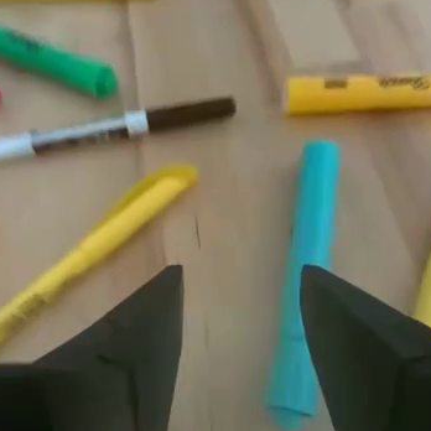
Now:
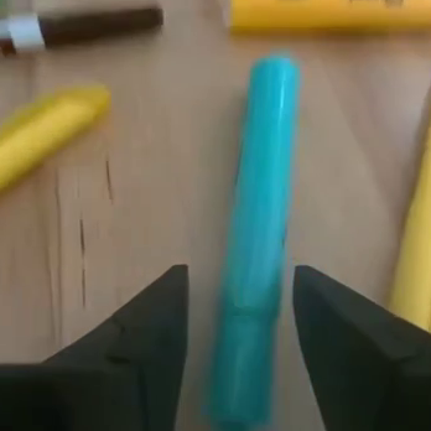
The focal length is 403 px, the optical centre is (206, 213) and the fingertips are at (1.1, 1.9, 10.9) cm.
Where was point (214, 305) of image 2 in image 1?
[274, 331]
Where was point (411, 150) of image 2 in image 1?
out of view
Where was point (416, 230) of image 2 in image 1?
out of view
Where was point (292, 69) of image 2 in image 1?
[335, 150]
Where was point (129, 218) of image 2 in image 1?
[212, 263]
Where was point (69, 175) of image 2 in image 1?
[170, 230]
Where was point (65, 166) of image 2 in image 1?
[166, 224]
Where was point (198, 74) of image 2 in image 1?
[263, 149]
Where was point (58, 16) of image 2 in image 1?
[159, 109]
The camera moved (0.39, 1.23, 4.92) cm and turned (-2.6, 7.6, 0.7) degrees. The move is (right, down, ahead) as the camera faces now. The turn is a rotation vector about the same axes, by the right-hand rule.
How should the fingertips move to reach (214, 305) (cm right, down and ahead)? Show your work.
Match in image 1: (274, 331)
Lens distortion: small
Corrected for the turn = (274, 331) rotated by (2.6, -7.6, -0.7) degrees = (221, 309)
Parallax in x = 221 - 214 = 7 px, too small to triangulate
Depth by eye: about 11.7 cm
Right of the camera = (x - centre x) * depth / focal length = (214 - 206) * 11.7 / 403 = 0.2 cm
Down from the camera = (y - centre y) * depth / focal length = (305 - 213) * 11.7 / 403 = 2.7 cm
From the fingertips = (right, down, depth) - fingertips = (0.2, 2.7, 11.7) - (1.1, 1.9, 10.9) = (-0.9, 0.8, 0.8) cm
If I closed now, would that point be between the fingertips? maybe
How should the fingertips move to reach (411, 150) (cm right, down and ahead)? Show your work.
Match in image 1: out of view, so can't triangulate
Depth by eye: about 15.1 cm
Right of the camera = (x - centre x) * depth / focal length = (411 - 206) * 15.1 / 403 = 7.7 cm
Down from the camera = (y - centre y) * depth / focal length = (150 - 213) * 15.1 / 403 = -2.4 cm
From the fingertips = (right, down, depth) - fingertips = (7.7, -2.4, 15.1) - (1.1, 1.9, 10.9) = (6.6, -4.3, 4.2) cm
If I closed now, would that point be between the fingertips? no
